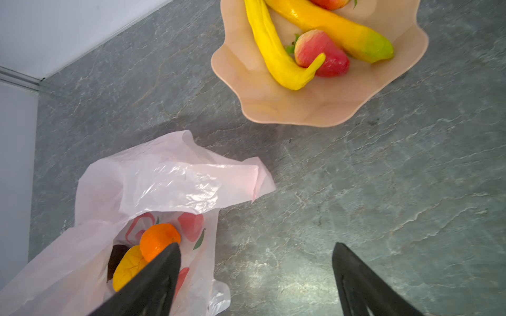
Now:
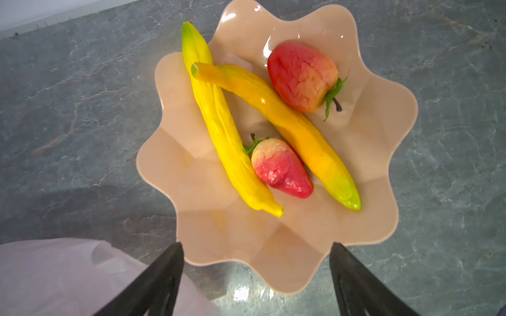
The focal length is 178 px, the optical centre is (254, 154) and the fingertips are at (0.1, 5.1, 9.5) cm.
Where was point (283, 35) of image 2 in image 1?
out of view
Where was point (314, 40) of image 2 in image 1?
out of view
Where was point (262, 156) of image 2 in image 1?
[303, 42]
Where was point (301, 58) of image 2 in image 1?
out of view
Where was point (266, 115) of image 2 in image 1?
[303, 22]
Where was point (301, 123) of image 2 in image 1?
[333, 16]
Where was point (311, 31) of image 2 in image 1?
out of view
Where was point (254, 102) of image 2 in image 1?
[292, 13]
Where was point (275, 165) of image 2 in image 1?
[314, 44]
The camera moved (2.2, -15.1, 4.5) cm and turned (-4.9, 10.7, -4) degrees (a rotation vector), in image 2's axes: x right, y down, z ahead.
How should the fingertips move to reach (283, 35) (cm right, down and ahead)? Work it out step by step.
In image 1: out of view, so can't triangulate
Depth by eye ≈ 19.0 cm
Right of the camera ≈ 3.2 cm
Down from the camera ≈ -11.8 cm
Offset = (right, down, depth) − fingertips = (3.2, -11.8, 19.0) − (0.1, 5.1, 9.5) = (3.1, -16.9, 9.5) cm
If I closed now, would that point be between the fingertips? no
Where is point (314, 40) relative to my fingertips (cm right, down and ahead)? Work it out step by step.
In image 1: out of view, so can't triangulate
Depth by eye ≈ 18.2 cm
Right of the camera ≈ 6.1 cm
Down from the camera ≈ -10.8 cm
Offset = (right, down, depth) − fingertips = (6.1, -10.8, 18.2) − (0.1, 5.1, 9.5) = (6.0, -15.9, 8.7) cm
If I closed now, would that point be between the fingertips? no
